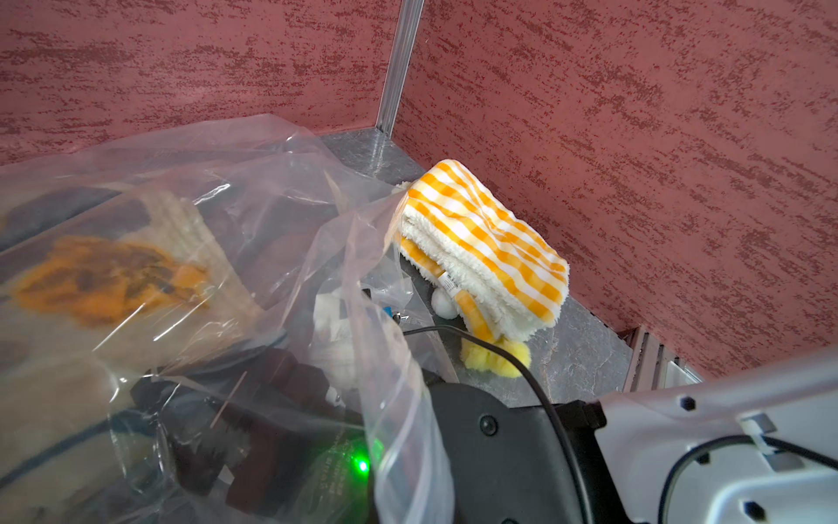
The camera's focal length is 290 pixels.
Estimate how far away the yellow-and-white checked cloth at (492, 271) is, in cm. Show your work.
True span ≈ 25.7 cm
Edges: (408, 188), (548, 326)
Span in pixels = √((548 − 408)² + (326 − 188)²) = 197 px
Depth = focal length × true span / span in pixels = 290 × 25.7 / 197 = 37.8 cm
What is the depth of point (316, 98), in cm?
60.9
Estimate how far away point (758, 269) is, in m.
0.435
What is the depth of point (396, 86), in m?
0.725
